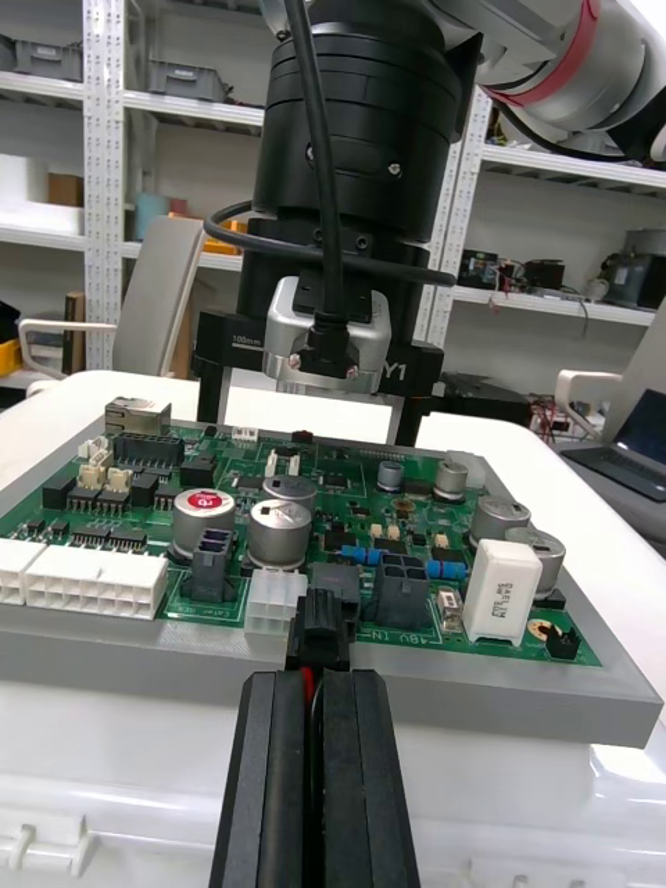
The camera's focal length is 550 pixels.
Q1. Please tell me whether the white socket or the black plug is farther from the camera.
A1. The white socket is farther.

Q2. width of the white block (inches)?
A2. I'd put it at 0.7 in.

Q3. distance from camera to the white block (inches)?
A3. It's 5.4 in away.

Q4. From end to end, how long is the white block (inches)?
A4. 1.0 in, roughly.

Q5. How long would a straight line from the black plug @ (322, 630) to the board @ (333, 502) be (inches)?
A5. Around 3.9 in.

